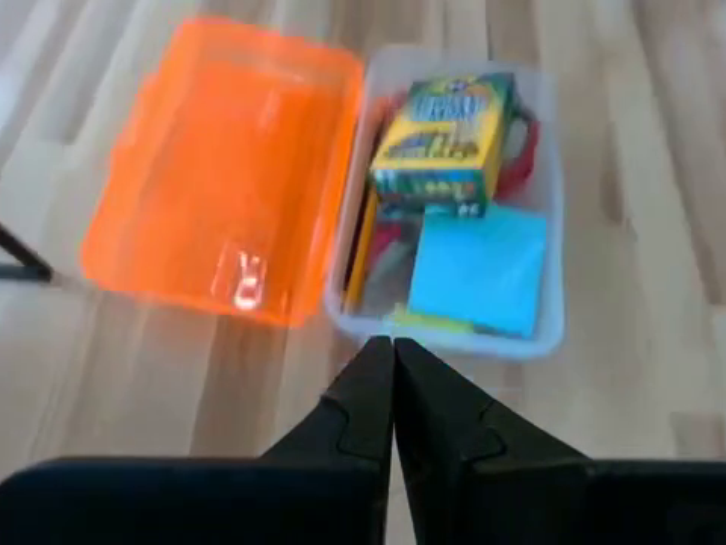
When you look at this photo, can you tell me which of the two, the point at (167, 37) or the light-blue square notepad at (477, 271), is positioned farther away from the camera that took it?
The point at (167, 37).
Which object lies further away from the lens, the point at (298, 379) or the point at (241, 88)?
The point at (241, 88).
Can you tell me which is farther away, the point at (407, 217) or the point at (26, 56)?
The point at (26, 56).
